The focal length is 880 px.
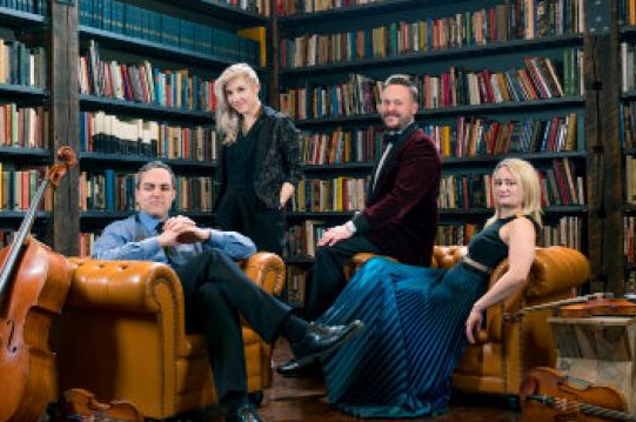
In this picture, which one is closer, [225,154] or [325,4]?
[225,154]

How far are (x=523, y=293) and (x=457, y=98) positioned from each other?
7.87ft

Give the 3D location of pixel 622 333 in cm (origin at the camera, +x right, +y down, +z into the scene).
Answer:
(102, 41, 298)

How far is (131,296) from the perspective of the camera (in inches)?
116

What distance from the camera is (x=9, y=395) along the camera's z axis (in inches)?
109

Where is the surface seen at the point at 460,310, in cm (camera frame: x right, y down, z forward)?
(56, 39, 348)

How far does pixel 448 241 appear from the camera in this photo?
5527 mm

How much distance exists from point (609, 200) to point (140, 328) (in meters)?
3.06

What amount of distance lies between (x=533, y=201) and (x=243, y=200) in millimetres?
1370

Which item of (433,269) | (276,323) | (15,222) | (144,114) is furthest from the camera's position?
(144,114)

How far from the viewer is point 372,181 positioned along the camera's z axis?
409 cm

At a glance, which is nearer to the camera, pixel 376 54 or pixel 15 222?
pixel 15 222

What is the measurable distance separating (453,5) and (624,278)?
214cm

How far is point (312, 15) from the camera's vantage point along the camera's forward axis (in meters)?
6.17

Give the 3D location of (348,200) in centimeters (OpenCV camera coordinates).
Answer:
(20, -7, 588)

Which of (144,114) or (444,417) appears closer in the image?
(444,417)

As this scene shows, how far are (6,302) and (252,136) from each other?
1.56 metres

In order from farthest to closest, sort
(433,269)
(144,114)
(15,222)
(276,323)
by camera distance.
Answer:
1. (144,114)
2. (15,222)
3. (433,269)
4. (276,323)

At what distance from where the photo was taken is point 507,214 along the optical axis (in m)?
3.44

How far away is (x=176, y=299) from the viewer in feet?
9.96

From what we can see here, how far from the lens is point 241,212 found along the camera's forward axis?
4.14 meters

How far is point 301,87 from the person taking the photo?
646 centimetres

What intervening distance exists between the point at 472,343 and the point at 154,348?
49.9 inches
